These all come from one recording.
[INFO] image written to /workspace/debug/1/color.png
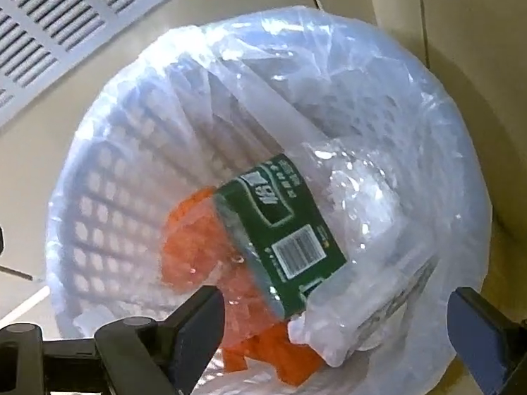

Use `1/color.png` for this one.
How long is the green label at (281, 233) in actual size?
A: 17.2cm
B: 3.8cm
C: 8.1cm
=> C
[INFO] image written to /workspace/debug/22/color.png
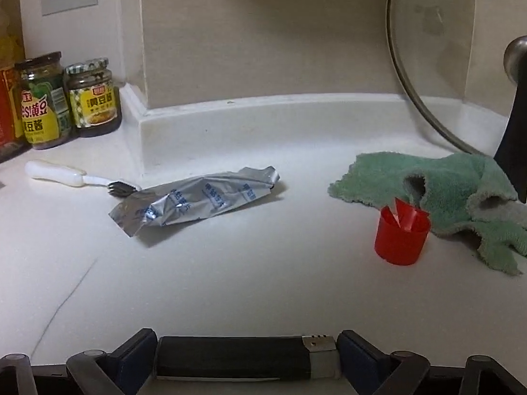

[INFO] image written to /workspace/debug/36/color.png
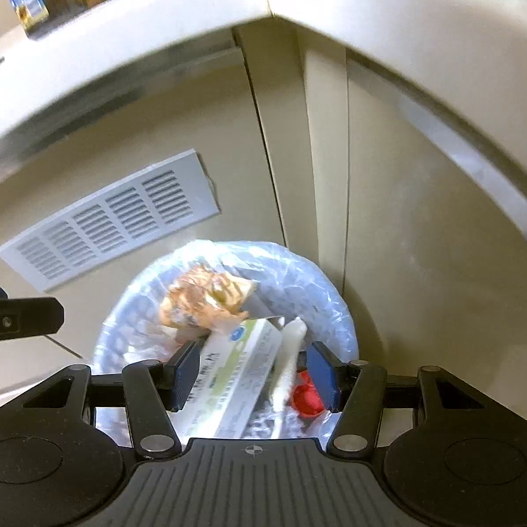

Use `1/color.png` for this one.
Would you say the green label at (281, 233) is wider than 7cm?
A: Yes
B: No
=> B
